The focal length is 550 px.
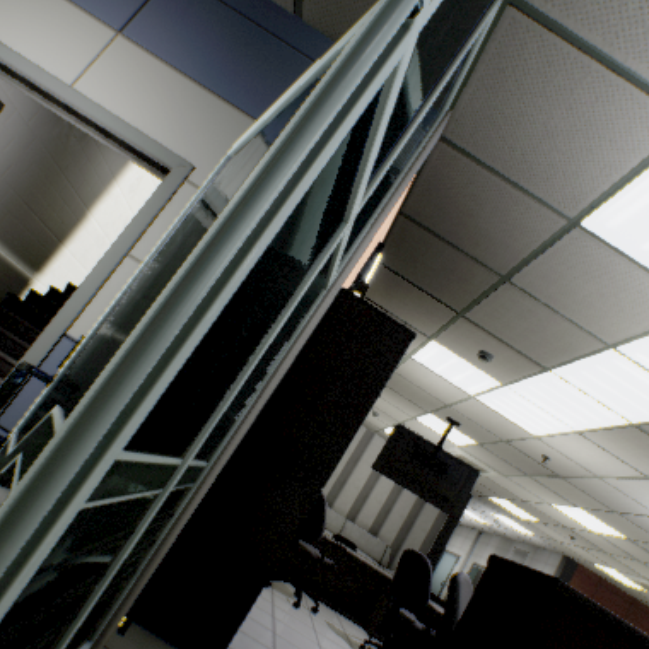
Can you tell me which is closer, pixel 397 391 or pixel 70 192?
pixel 70 192

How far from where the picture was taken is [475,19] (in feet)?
7.34

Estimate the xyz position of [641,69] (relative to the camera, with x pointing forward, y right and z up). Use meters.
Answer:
(2.35, 1.34, 1.06)

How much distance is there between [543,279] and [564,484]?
215 inches

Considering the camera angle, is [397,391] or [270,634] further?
[397,391]

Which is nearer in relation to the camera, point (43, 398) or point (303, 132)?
point (303, 132)

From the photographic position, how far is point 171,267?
122 centimetres

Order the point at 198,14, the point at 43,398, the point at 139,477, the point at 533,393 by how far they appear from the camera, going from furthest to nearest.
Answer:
the point at 533,393
the point at 198,14
the point at 43,398
the point at 139,477

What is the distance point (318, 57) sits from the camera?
3.22 metres

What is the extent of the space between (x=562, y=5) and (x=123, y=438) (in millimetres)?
2446

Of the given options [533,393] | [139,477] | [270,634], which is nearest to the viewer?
[139,477]

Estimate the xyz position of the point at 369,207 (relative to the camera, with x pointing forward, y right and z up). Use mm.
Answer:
(2673, 223, 548)

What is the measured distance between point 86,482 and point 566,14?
255 centimetres

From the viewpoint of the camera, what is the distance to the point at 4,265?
5.85m

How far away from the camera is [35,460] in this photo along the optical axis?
2.89ft

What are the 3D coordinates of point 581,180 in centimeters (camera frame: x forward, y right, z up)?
(303, 142, 78)

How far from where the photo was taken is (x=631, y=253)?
3.27m

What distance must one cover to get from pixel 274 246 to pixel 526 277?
3.29m

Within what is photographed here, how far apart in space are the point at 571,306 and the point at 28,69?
12.3 ft

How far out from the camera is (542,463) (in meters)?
7.90

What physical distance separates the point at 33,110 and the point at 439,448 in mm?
6528

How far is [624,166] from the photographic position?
280 cm

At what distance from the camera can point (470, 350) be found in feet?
19.3
